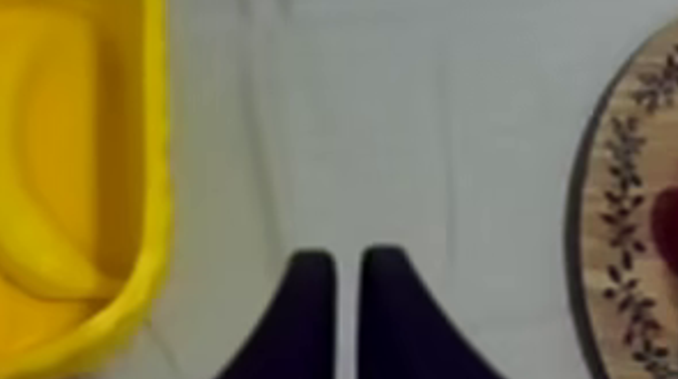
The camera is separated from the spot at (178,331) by 17.1 inches.
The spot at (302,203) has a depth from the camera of 18.2 inches.
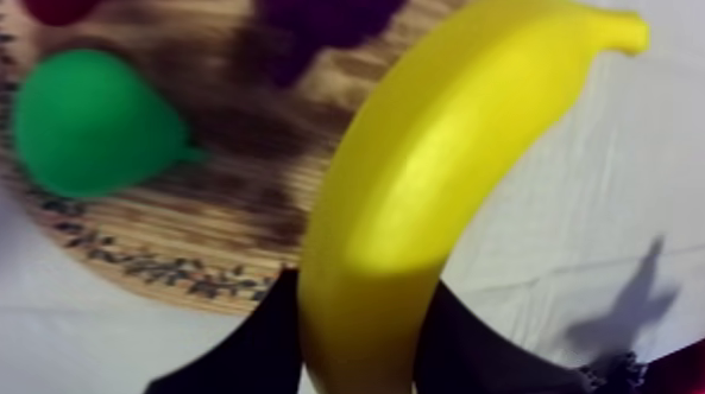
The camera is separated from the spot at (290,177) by 10.2 inches.
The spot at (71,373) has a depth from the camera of 10.6 inches.
